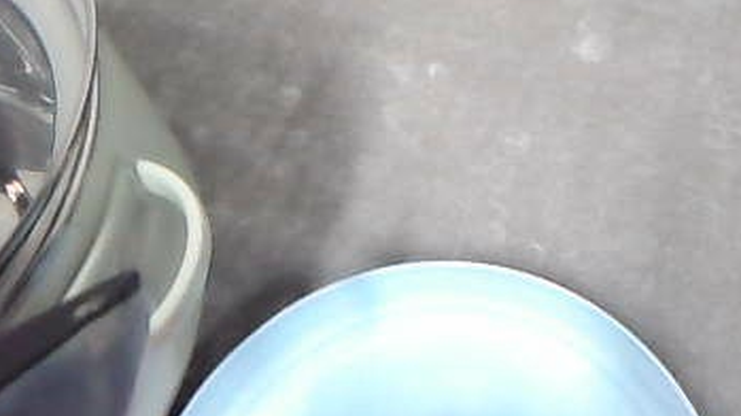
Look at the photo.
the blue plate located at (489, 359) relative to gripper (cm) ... right: 0.7 / down: 14.5 / forward: 18.7
